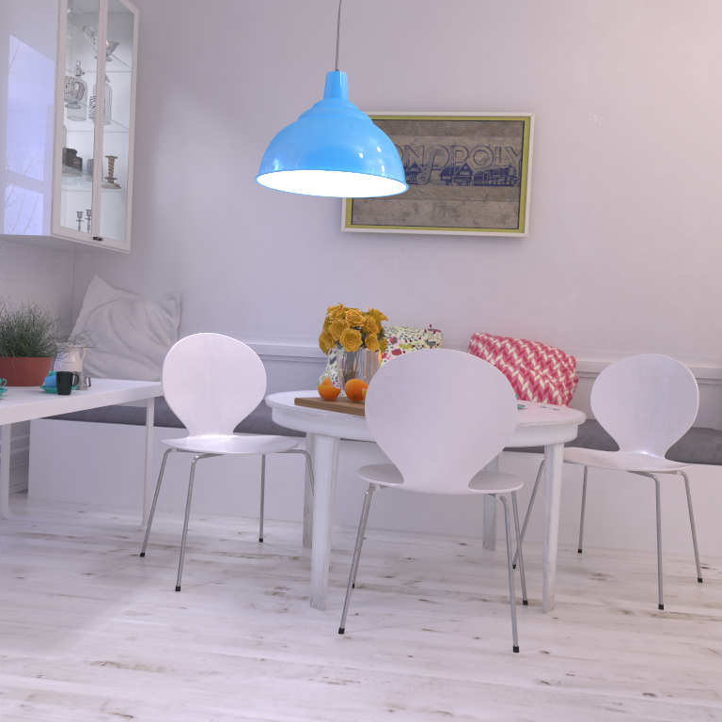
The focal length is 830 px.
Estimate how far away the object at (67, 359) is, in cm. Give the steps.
Edges: (53, 361), (83, 361)
Physical size ≈ 12.5 cm
Size in pixels = 83 - 53 = 30 px
Depth = focal length * physical size / size in pixels = 830 * 12.5 / 30 = 345.8 cm
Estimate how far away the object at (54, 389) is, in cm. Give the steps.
Edges: (39, 388), (77, 390)
Physical size ≈ 12.9 cm
Size in pixels = sqrt((77 - 39)^2 + (390 - 388)^2) = 38 px
Depth = focal length * physical size / size in pixels = 830 * 12.9 / 38 = 281.8 cm
